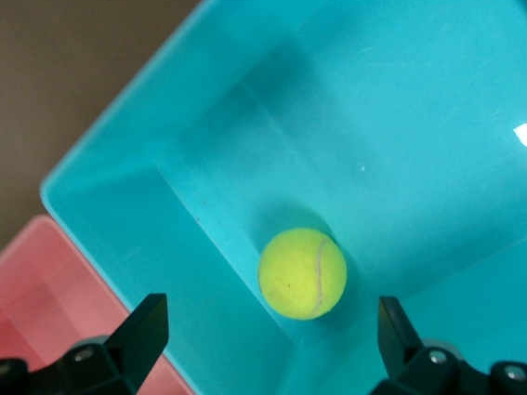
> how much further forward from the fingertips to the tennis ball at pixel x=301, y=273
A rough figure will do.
8 centimeters
